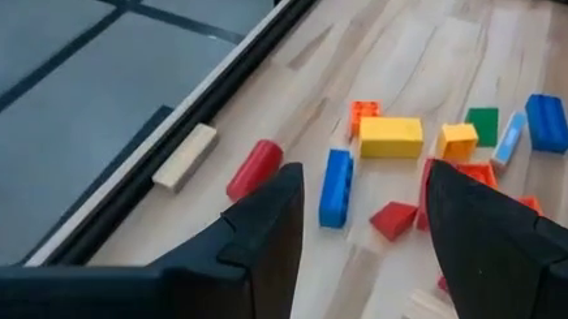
Laterally, the blue brick located at (545, 106) lies away from the gripper tips by 8.9 inches right.
In the wrist camera image, pointing straight at the red block located at (391, 221) requires the gripper to move down.
For the fingertips to be even with the blue brick located at (545, 106), the arm must advance 13.1 inches.
Aligning the TCP with the wooden block located at (177, 169) requires a shift to the left.
